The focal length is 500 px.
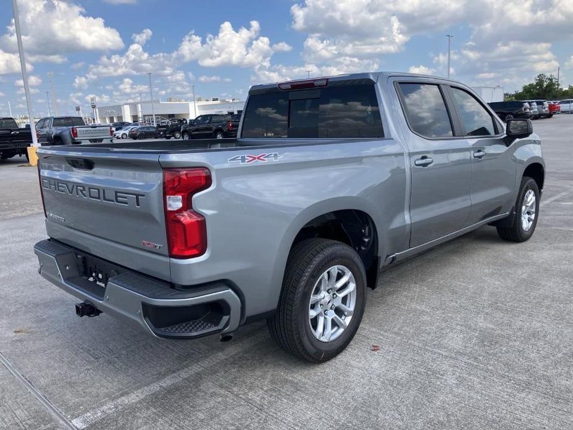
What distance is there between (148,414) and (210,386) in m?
0.42

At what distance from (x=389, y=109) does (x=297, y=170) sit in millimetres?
1267

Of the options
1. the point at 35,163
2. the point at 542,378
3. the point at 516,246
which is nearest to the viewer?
the point at 542,378

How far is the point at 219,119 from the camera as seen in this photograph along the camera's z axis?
3306cm

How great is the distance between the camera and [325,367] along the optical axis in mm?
3242

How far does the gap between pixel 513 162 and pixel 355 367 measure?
10.7ft

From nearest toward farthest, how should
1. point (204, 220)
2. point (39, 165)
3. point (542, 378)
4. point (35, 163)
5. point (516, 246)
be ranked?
point (204, 220) < point (542, 378) < point (39, 165) < point (516, 246) < point (35, 163)

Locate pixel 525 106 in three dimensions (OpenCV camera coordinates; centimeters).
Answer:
(1851, -837, 3834)

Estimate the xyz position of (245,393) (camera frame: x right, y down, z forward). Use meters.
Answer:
(-0.25, 1.07, 2.98)

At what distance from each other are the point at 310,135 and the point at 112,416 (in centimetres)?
264

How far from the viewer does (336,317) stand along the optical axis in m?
3.32

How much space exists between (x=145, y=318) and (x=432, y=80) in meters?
3.22

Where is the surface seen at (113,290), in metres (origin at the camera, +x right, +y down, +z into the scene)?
(-0.97, 0.42, 2.78)

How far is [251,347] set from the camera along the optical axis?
355cm

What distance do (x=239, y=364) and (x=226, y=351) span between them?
0.73 ft

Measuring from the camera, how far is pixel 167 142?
4977 millimetres

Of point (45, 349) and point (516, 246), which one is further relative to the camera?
point (516, 246)

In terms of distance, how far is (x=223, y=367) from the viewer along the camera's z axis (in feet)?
10.8

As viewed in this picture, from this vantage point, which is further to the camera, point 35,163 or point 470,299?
point 35,163

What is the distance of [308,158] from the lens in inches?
119

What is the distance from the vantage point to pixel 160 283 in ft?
8.79

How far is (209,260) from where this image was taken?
256cm
